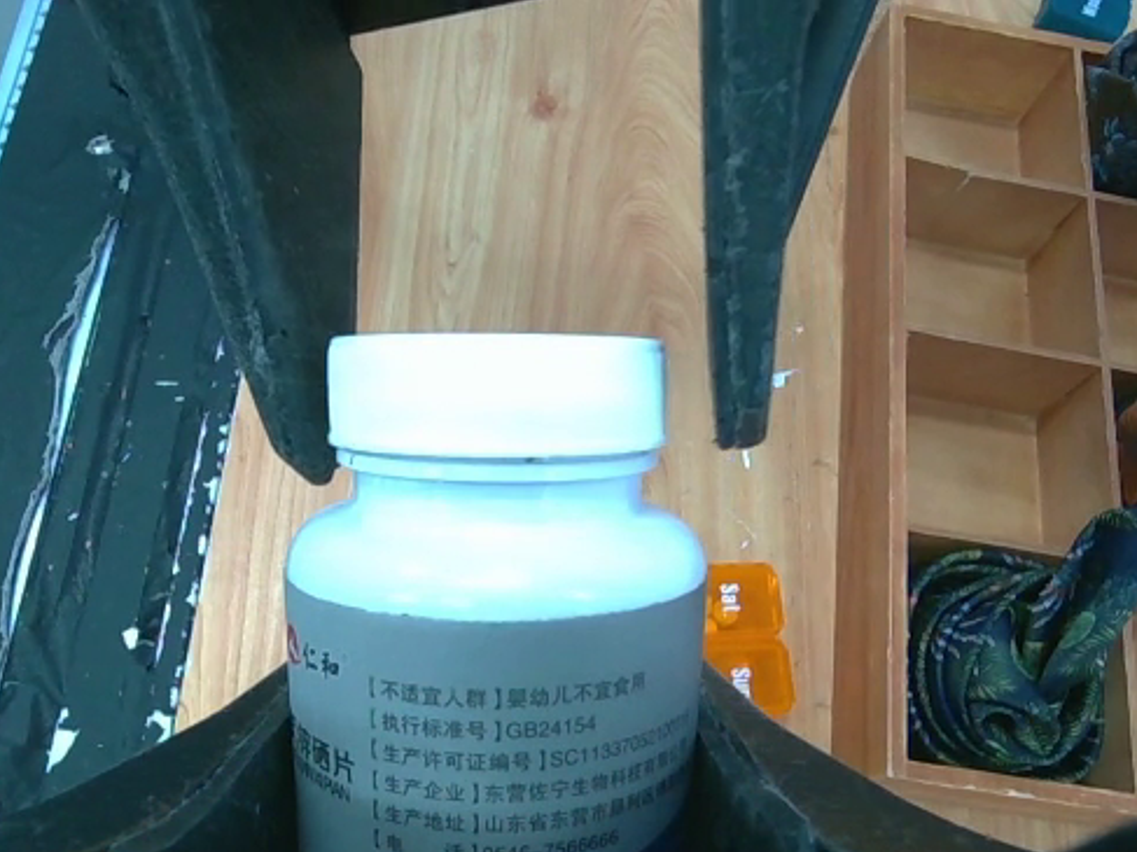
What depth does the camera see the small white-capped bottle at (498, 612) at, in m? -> 0.087 metres
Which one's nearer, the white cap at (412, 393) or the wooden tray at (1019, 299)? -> the white cap
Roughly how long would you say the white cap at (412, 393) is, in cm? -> 3.6 centimetres
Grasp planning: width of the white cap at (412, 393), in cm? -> 1.2 centimetres
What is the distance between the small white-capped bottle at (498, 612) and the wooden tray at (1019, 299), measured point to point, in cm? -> 41.6 centimetres
